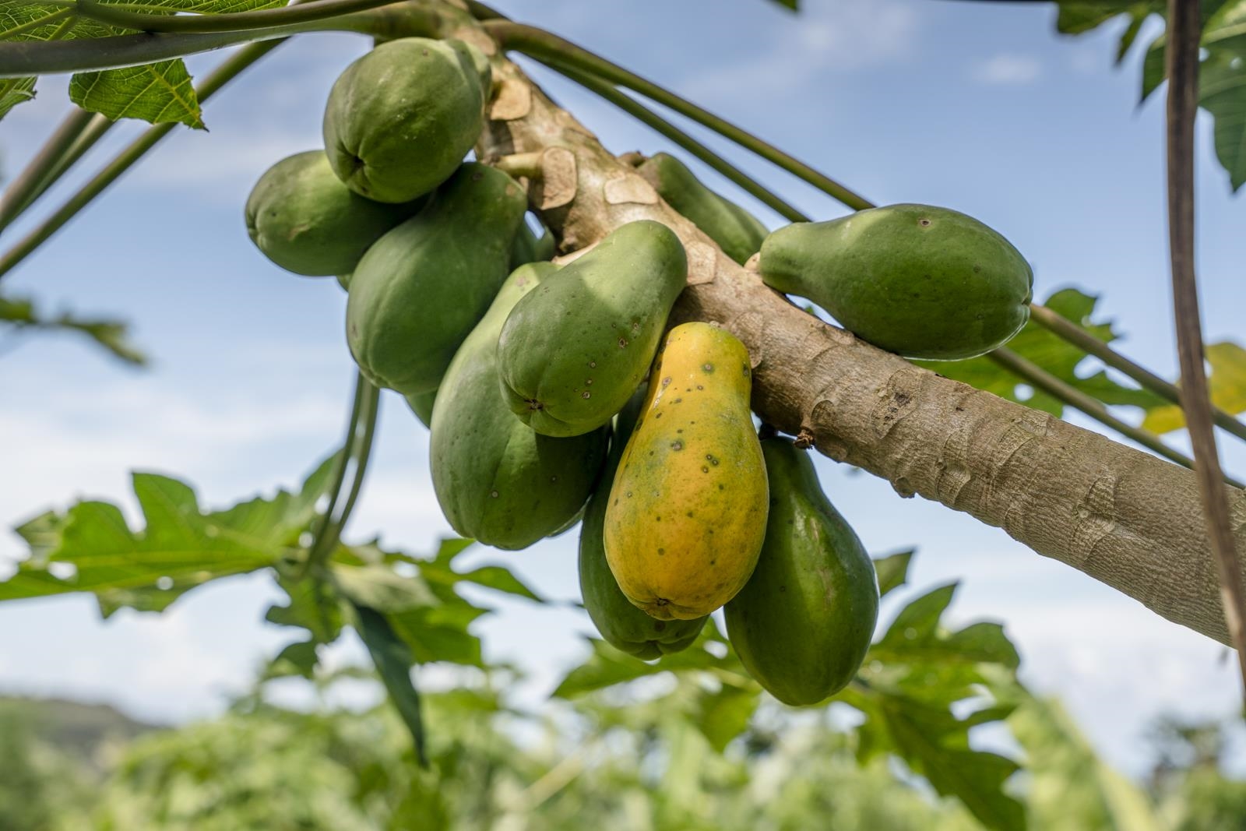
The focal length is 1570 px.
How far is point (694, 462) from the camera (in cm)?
89.9
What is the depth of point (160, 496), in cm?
149.4
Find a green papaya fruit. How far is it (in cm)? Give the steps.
Location: (504, 448)
Edges: (504, 283), (519, 547)
Size in the image = sqrt((519 - 504)^2 + (547 - 283)^2) = 264 px
Real size: about 17.3 cm
Distance = focal length * real size / size in the image = 1570 * 17.3 / 264 = 102.9 cm
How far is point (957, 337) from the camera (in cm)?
99.5
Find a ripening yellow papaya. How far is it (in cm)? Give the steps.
Location: (689, 482)
Edges: (670, 619), (709, 325)
Size in the image = sqrt((709 - 670)^2 + (619 - 325)^2) = 297 px
Real size: about 17.2 cm
Distance = focal length * real size / size in the image = 1570 * 17.2 / 297 = 90.9 cm
